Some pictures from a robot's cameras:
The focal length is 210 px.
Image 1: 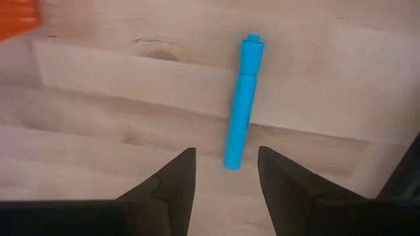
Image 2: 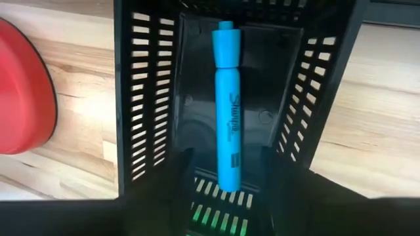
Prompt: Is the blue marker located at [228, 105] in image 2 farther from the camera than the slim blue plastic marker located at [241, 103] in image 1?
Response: Nope.

